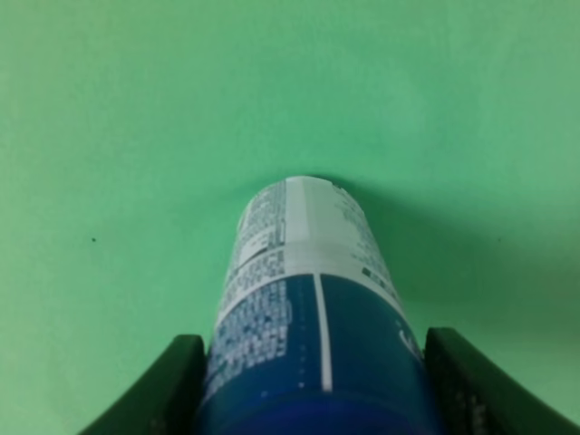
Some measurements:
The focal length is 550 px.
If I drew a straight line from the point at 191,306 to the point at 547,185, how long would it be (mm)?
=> The distance is about 156 mm.
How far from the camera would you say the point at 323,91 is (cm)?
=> 21.6 cm or so.
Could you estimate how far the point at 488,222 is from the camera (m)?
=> About 0.228 m.
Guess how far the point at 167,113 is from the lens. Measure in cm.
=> Looks like 22.0 cm.
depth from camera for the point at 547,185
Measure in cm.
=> The point at 547,185 sits about 22.4 cm away.
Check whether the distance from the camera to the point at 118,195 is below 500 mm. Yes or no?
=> yes
